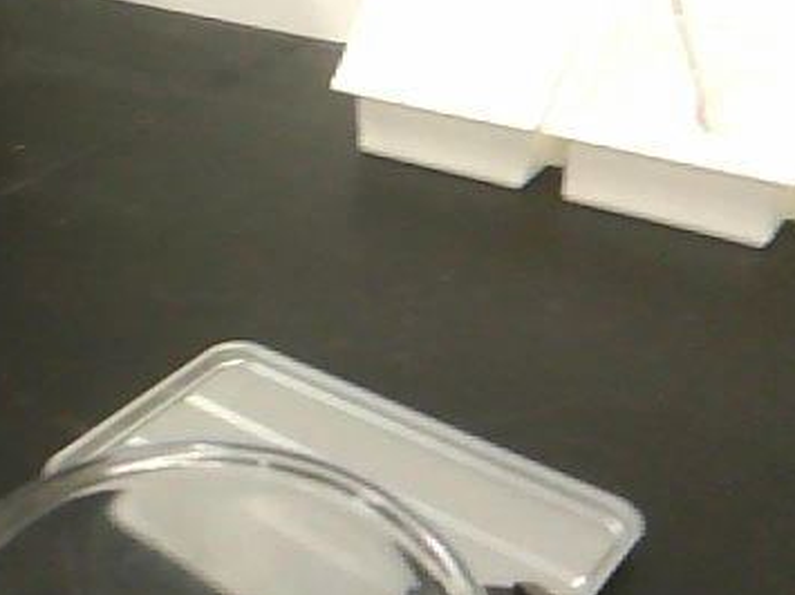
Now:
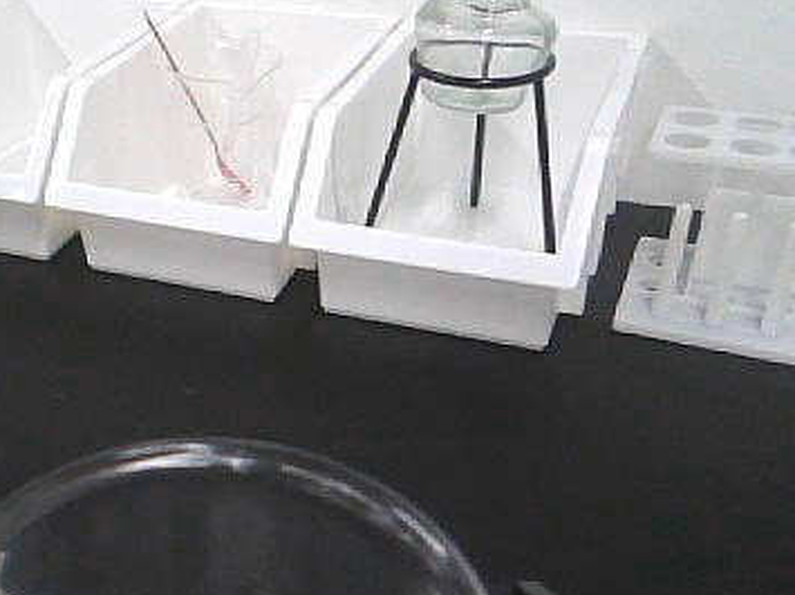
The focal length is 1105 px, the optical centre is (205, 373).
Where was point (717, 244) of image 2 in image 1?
out of view
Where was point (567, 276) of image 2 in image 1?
out of view
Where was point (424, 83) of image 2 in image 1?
out of view
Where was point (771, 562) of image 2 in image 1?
out of view
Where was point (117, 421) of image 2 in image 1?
[620, 334]
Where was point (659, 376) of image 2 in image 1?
out of view
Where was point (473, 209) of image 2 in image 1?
out of view
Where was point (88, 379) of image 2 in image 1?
[583, 295]
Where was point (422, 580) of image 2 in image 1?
on the gripper
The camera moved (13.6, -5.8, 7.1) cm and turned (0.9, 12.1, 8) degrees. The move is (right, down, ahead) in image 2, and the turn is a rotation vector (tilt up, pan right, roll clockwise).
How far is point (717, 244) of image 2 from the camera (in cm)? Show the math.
Match in image 1: out of view, so can't triangulate
Depth ≈ 60.9 cm
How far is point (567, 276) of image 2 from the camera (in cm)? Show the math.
Match in image 1: out of view, so can't triangulate
Depth ≈ 55.9 cm
